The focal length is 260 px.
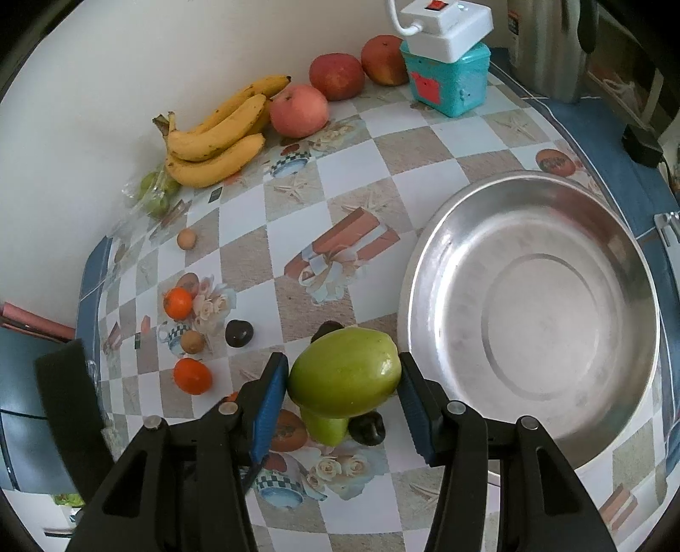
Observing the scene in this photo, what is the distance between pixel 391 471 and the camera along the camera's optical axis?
0.533 ft

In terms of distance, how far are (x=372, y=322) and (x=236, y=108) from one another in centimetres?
32.6

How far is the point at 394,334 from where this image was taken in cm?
19.2

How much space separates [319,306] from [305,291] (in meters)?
0.019

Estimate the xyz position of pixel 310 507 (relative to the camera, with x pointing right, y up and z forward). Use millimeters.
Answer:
(-25, -189, 170)

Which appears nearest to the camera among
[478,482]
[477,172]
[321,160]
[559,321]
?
[478,482]

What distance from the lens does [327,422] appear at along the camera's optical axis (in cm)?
16.1

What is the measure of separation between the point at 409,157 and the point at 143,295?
1.316 feet

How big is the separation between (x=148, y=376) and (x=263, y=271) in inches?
9.16

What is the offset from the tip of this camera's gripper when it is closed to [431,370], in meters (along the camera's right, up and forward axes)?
(0.061, -0.017, 0.033)

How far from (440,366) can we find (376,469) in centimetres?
9.5

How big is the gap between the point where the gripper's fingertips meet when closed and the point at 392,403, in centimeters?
7.8

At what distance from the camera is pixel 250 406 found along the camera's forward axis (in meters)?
0.078

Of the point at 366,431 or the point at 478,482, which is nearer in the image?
the point at 478,482

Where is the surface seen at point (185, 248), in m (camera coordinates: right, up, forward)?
(-0.194, 0.055, 0.285)

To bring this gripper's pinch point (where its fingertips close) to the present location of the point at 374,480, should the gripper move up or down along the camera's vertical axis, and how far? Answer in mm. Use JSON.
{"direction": "down", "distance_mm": 110}

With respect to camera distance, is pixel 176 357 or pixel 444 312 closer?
pixel 444 312

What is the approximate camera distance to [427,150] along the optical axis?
0.222 m

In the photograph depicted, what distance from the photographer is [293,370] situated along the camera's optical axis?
0.363ft

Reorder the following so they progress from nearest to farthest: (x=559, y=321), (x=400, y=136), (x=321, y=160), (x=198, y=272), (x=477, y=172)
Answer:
(x=559, y=321), (x=477, y=172), (x=400, y=136), (x=321, y=160), (x=198, y=272)

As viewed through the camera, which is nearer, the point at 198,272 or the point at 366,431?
the point at 366,431

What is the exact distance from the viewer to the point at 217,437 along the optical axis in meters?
0.061

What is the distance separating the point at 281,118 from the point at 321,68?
0.325 ft

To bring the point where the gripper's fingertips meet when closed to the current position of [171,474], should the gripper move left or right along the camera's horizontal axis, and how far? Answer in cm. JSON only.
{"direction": "left", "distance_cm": 5.1}

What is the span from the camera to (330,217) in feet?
0.773

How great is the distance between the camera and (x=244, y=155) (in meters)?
0.283

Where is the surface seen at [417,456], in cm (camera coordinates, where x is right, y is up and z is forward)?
(5.9, -12.3, 16.0)
